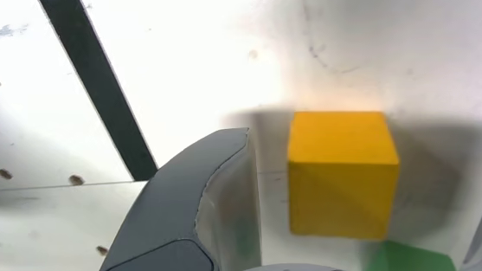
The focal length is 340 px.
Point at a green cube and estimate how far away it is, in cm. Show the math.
Position in the image: (408, 262)
Opposite edges: (369, 259), (453, 262)
Size in the image = sqrt((453 - 369)**2 + (262 - 259)**2) = 84 px
True size ~ 4.6 cm
Depth = focal length * true size / size in the image = 340 * 4.6 / 84 = 18.6 cm
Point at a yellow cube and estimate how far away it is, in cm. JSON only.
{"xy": [343, 170], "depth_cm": 12.1}
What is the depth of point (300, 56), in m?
0.14
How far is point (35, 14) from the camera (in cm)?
14.9
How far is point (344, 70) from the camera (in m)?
0.14
